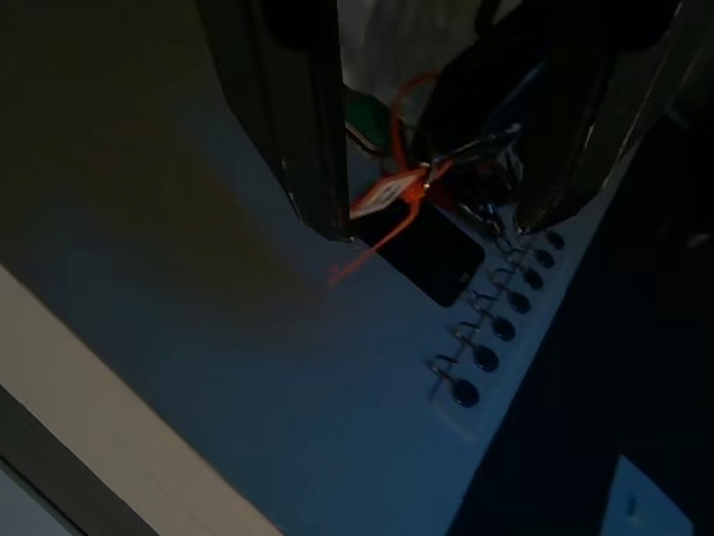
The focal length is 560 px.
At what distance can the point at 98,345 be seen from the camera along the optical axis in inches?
12.73

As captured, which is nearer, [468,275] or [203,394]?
[203,394]

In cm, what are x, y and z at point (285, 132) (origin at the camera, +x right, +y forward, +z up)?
(-0.9, 7.8, 1.8)

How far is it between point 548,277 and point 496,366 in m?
0.141

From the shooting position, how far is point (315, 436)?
355 mm

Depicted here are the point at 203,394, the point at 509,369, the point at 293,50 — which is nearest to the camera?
the point at 293,50

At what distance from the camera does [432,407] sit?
1.345 feet

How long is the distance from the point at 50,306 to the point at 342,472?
0.642ft

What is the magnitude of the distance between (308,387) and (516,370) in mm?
196

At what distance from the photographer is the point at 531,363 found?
0.484 metres

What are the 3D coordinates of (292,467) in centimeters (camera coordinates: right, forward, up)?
(-3.9, 34.0, -12.1)

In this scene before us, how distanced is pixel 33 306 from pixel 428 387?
26.2 cm

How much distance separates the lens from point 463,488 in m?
0.386

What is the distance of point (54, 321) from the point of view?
0.322m

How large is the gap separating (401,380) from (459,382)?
55mm

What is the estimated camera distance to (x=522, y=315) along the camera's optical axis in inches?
20.11

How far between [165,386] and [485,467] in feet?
0.758

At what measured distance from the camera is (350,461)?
1.174 feet

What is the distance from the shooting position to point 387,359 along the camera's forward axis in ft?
1.349

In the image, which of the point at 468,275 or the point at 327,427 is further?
the point at 468,275

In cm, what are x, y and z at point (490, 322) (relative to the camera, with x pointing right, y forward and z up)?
(11.7, 48.6, -4.7)

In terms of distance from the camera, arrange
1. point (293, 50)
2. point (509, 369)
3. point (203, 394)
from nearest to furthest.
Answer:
point (293, 50), point (203, 394), point (509, 369)
